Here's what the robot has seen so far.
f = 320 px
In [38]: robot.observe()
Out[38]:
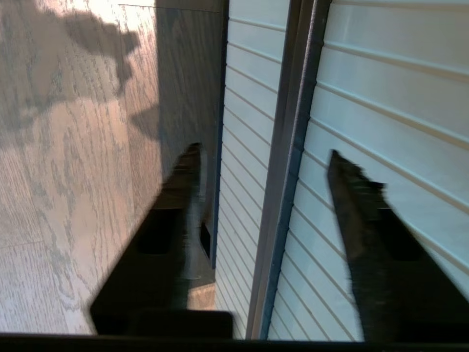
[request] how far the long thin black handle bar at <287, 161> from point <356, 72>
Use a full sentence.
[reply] Measured in 3D, the distance from the long thin black handle bar at <287, 161> to point <356, 72> is 70 mm.
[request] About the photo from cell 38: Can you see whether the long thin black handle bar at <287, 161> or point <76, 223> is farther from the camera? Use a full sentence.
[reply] From the camera's viewpoint, the farther of the long thin black handle bar at <287, 161> and point <76, 223> is point <76, 223>.
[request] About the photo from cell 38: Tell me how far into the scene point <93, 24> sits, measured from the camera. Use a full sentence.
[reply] In camera coordinates, point <93, 24> has a depth of 357 mm.
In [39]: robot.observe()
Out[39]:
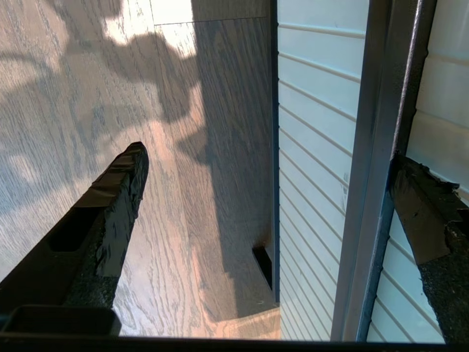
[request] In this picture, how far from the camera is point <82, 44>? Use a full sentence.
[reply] Point <82, 44> has a depth from the camera of 317 mm.
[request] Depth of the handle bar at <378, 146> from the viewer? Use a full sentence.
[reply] The estimated depth of the handle bar at <378, 146> from the camera is 135 mm.
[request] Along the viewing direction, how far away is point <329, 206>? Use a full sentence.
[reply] The camera sees point <329, 206> at a depth of 204 mm.
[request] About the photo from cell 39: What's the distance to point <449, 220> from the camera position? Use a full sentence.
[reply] From the lens, point <449, 220> is about 89 mm away.
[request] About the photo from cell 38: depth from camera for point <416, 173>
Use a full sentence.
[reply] The depth of point <416, 173> is 130 mm.
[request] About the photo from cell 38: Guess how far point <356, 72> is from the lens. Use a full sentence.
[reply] Point <356, 72> appears at a camera distance of 153 mm.
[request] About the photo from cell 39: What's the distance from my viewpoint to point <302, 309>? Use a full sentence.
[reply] As far as I can tell, point <302, 309> is 294 mm from the camera.
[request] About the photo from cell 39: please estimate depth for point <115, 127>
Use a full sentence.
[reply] The distance between the camera and point <115, 127> comes out to 361 mm.
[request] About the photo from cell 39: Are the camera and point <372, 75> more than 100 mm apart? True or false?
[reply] true
